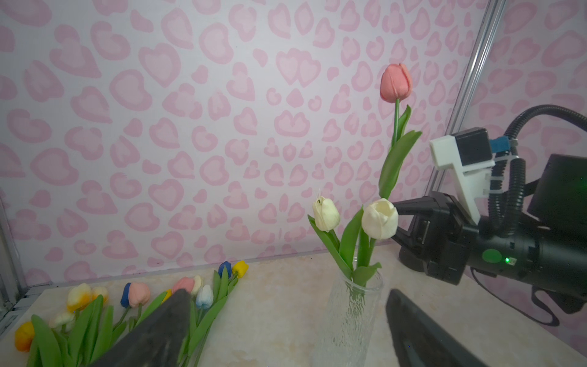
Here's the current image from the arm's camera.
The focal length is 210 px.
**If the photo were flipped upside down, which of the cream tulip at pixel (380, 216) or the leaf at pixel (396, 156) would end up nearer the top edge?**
The cream tulip

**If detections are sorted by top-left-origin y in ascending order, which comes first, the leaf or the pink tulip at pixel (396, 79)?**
The pink tulip

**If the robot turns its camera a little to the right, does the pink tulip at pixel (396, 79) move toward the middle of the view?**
Yes

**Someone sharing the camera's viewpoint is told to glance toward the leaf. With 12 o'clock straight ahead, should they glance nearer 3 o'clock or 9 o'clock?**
3 o'clock

